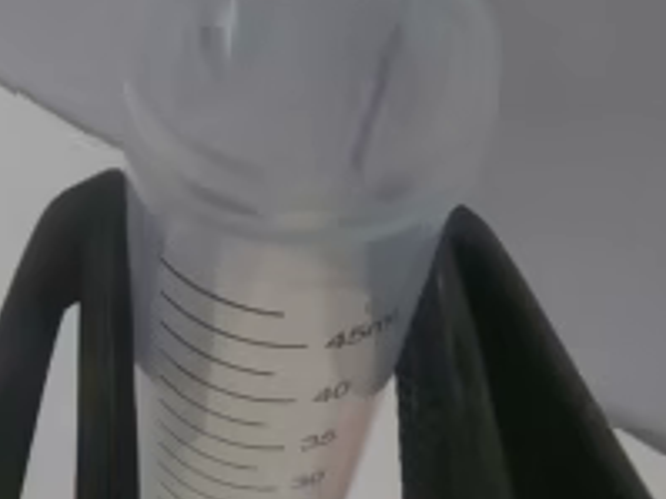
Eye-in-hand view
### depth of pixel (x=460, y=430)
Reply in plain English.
0.097 m, roughly.

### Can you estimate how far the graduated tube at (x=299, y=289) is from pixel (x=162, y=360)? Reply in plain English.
The distance is about 0.022 m.

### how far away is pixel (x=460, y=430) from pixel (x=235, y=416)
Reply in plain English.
That's roughly 0.032 m.

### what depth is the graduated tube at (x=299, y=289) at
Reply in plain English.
It's roughly 0.106 m from the lens.

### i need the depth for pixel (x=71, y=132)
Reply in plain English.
0.491 m.

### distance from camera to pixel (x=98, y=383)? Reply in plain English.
Somewhere near 0.098 m.

